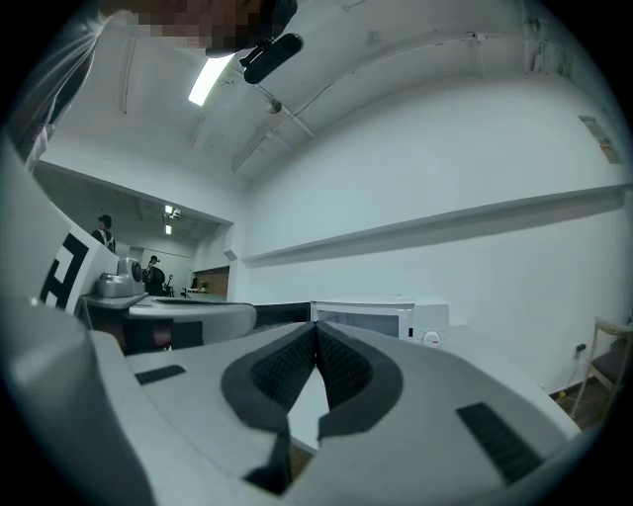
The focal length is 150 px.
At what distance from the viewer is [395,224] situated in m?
0.96

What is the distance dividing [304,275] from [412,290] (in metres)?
1.01

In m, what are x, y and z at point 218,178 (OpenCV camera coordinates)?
(-1.687, -1.265, 2.170)

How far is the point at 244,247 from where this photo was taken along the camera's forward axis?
2275 millimetres

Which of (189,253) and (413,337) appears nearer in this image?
(413,337)

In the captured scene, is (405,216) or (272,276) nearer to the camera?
(405,216)

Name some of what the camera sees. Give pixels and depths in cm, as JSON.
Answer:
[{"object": "microwave", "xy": [387, 319], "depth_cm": 37.9}]

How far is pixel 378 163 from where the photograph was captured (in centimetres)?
108.8

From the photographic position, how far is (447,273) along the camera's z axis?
2.582 feet

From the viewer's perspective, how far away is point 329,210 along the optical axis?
1.32 m

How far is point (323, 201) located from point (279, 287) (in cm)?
110.8

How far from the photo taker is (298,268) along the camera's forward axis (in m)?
1.62

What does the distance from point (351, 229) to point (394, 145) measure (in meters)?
0.82

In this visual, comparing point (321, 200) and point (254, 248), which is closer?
point (321, 200)

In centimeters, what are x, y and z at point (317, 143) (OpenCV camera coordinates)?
(2.6, -134.5, 163.5)

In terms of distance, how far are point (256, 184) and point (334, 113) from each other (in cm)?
174.1

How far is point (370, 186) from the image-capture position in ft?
3.62

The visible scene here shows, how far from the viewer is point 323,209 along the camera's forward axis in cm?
136.9
